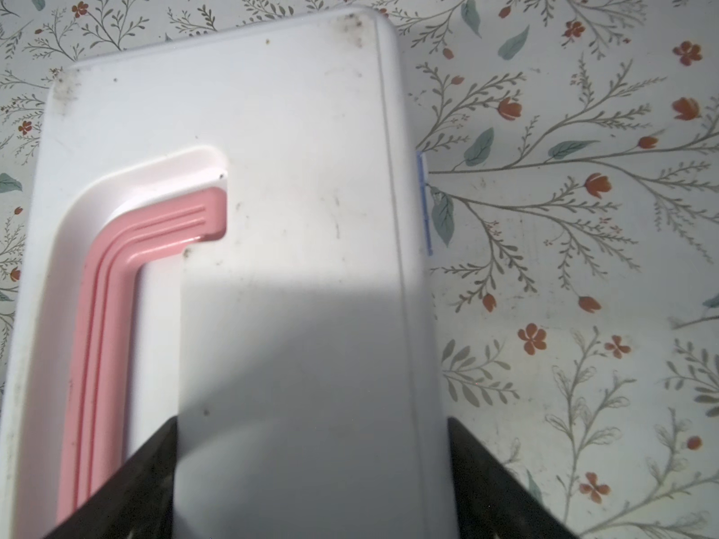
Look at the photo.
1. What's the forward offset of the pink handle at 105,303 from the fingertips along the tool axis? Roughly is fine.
Roughly 2 cm.
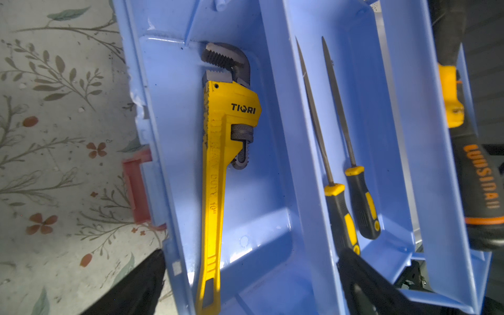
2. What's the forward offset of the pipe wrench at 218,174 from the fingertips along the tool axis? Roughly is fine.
Roughly 9 cm.
